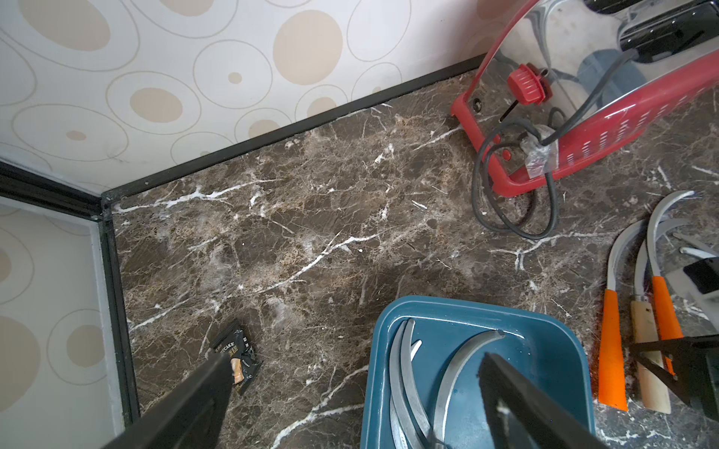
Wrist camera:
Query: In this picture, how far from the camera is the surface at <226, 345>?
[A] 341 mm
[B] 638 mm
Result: [A]
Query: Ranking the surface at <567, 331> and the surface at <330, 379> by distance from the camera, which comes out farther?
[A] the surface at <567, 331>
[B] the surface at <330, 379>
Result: [B]
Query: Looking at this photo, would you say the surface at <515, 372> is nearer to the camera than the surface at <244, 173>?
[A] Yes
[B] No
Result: [A]
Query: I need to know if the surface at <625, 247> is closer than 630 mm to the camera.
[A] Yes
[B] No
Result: [A]
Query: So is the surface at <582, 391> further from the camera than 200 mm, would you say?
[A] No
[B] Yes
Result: [B]
